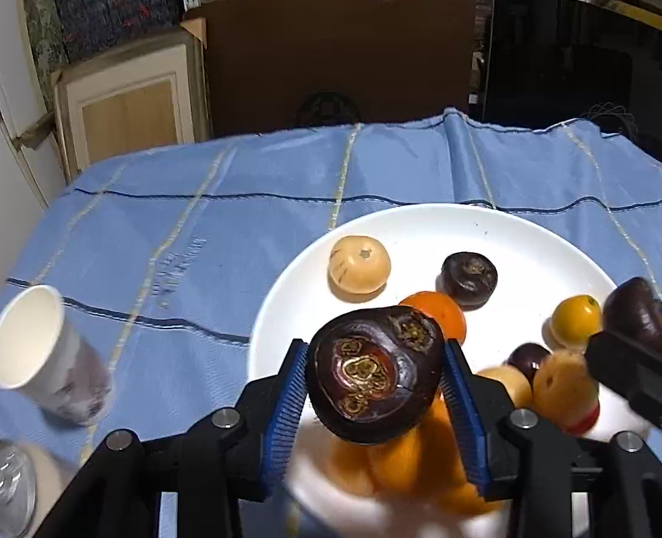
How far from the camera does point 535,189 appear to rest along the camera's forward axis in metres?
0.342

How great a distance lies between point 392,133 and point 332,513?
403 mm

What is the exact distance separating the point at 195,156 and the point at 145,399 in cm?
31.9

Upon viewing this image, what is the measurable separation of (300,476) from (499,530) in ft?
0.349

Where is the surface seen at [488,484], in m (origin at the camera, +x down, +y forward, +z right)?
(0.044, 0.060, 0.030)

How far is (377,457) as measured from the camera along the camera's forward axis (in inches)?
5.21

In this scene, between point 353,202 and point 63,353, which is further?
point 353,202

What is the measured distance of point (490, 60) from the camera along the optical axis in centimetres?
87.1

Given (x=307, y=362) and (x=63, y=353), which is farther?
(x=63, y=353)

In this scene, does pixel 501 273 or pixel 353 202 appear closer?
pixel 501 273

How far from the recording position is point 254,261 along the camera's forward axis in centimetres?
30.4

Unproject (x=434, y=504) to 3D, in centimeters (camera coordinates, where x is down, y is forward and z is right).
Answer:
(12.5, 15.8, 5.0)

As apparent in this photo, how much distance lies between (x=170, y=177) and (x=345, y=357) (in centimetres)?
39.1

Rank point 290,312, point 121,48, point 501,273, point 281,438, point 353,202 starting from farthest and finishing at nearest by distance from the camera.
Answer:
point 121,48, point 353,202, point 501,273, point 290,312, point 281,438

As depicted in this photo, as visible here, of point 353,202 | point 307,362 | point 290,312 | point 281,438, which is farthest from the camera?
point 353,202

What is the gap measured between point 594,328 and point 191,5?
1265 mm

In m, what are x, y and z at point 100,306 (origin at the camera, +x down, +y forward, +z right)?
(0.034, 0.280, -0.207)

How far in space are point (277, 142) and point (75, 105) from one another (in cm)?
109.9

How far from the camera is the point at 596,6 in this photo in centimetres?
65.5

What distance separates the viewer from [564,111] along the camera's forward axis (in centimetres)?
92.1

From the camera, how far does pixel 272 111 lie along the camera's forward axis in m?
1.083

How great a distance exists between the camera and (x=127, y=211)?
371 mm

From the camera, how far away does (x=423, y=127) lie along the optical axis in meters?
0.439
